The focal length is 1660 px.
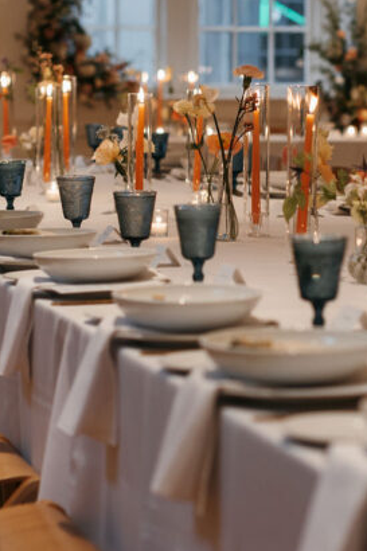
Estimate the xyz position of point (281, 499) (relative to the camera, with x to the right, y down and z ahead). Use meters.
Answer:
(0.12, 0.27, 2.04)

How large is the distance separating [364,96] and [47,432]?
738 cm

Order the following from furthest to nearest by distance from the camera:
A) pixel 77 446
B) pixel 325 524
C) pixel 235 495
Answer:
pixel 77 446 → pixel 235 495 → pixel 325 524

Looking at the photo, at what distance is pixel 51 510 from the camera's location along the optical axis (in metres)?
3.09

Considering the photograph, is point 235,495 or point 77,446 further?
point 77,446

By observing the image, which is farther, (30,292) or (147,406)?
(30,292)

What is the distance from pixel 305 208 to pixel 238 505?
5.98 ft

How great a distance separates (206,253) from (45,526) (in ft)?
2.07

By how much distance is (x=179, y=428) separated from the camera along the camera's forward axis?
2284 millimetres

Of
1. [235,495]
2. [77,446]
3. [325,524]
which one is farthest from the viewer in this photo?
[77,446]

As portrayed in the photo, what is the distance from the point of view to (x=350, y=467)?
1.84 meters

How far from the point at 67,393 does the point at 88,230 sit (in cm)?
107

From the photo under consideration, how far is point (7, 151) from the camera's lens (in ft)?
23.2

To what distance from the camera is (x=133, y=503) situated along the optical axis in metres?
2.80

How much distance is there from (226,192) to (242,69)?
0.36m

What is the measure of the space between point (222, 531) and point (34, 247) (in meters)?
1.64

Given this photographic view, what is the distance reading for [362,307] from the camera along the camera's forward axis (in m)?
3.20

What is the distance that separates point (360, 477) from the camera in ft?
5.95

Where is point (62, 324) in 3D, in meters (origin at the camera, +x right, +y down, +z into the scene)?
(-0.22, 0.09, 3.08)

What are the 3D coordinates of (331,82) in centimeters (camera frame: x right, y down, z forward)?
(95, -125, 1068)

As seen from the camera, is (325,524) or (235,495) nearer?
(325,524)

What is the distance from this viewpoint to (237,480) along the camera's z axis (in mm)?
2202

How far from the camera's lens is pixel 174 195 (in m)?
5.79
